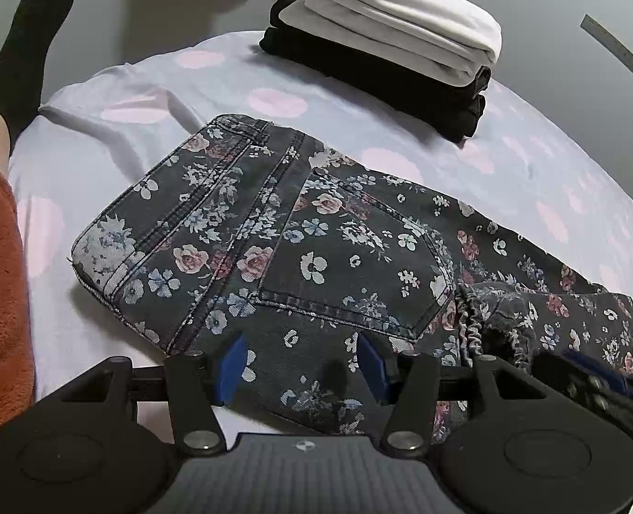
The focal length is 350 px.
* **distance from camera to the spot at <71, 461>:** 43 mm
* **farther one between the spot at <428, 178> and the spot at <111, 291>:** The spot at <428, 178>
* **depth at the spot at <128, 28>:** 880 mm
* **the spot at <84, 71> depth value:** 850 mm
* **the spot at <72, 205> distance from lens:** 199 mm
